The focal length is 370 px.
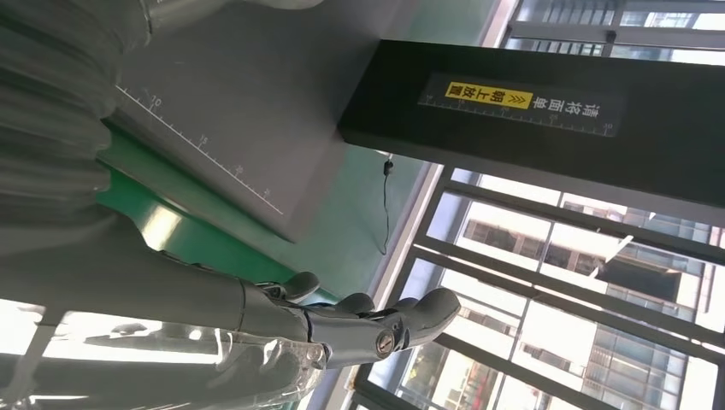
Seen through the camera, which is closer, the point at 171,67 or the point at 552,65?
the point at 171,67

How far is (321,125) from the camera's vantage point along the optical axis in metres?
0.359

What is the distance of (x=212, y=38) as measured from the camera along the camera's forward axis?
0.239 meters

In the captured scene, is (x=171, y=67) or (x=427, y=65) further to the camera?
(x=427, y=65)

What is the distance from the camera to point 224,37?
0.246 m

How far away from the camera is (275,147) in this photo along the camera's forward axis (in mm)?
315

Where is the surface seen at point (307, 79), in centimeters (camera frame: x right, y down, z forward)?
(-4.7, -11.5, 32.4)

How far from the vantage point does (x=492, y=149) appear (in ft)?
1.022

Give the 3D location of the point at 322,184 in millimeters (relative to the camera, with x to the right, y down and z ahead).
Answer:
(-41, -27, 389)

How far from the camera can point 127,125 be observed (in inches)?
8.49

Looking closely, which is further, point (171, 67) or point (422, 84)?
point (422, 84)

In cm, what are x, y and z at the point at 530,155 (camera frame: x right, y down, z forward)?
(13.8, -4.5, 29.8)

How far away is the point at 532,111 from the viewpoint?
311 millimetres

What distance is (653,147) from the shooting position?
26.6 cm

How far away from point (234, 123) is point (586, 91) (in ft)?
0.928

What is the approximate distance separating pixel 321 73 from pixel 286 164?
0.295 ft

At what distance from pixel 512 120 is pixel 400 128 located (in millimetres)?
100

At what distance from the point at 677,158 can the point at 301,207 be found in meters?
0.308

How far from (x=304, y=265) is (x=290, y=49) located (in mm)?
244

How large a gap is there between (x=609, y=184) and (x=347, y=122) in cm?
23.5

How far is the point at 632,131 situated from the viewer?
0.904 feet
